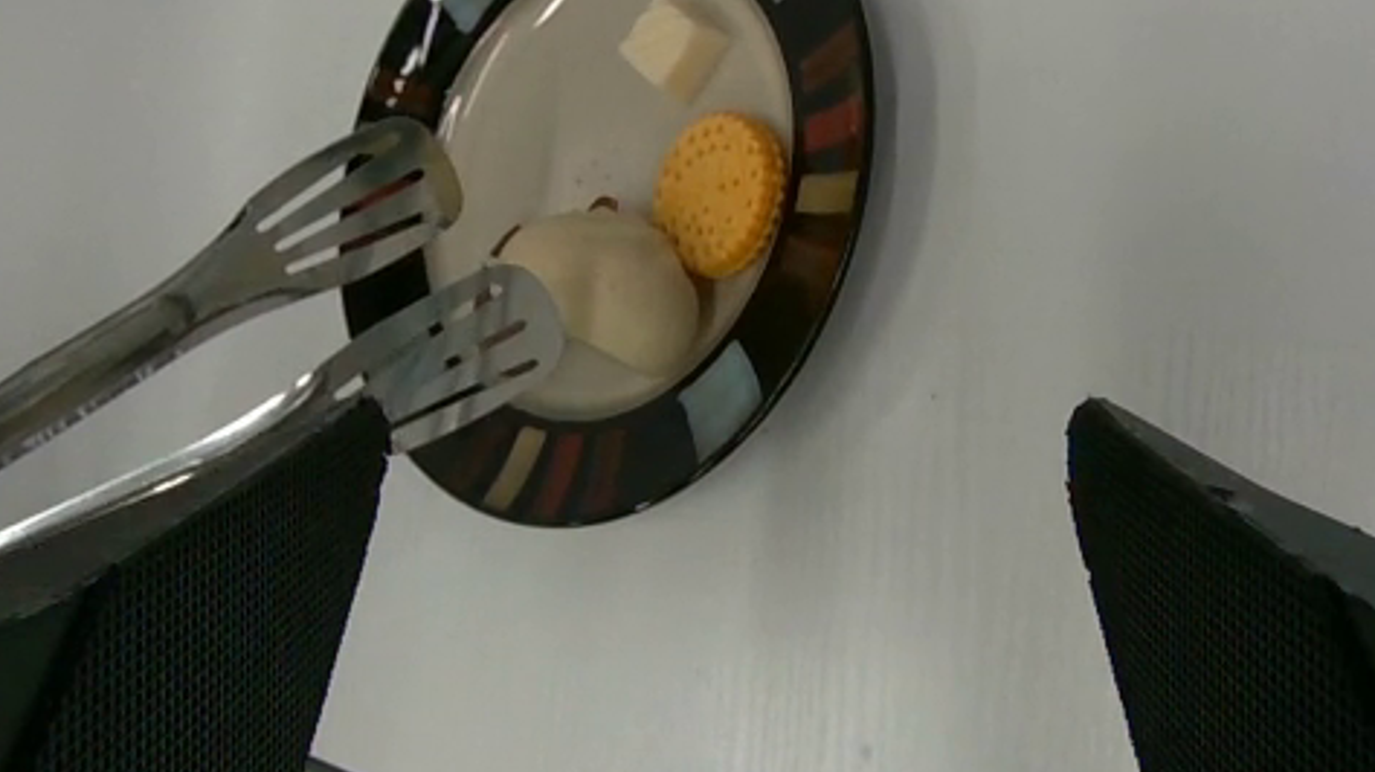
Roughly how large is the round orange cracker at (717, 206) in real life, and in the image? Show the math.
Actual span ≈ 4.8 cm
Edge pixels: (694, 275), (748, 115)
Span in the image = √((748 - 694)² + (275 - 115)²) = 169 px
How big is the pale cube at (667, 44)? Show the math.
Actual span ≈ 2.9 cm
Edge pixels: (637, 22), (710, 75)
Span in the image = √((710 - 637)² + (75 - 22)²) = 90 px
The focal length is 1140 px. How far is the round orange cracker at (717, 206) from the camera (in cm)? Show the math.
Depth = focal length × actual span / span in the image = 1140 × 4.8 / 169 = 32.4 cm
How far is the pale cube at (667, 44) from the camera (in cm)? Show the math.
Depth = focal length × actual span / span in the image = 1140 × 2.9 / 90 = 36.7 cm
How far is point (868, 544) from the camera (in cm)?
30.8
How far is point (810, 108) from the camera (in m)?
0.320
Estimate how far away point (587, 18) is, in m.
0.389
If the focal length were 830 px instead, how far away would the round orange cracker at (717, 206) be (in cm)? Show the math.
Depth = focal length × actual span / span in the image = 830 × 4.8 / 169 = 23.6 cm
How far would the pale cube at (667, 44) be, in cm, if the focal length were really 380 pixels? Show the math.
Depth = focal length × actual span / span in the image = 380 × 2.9 / 90 = 12.2 cm
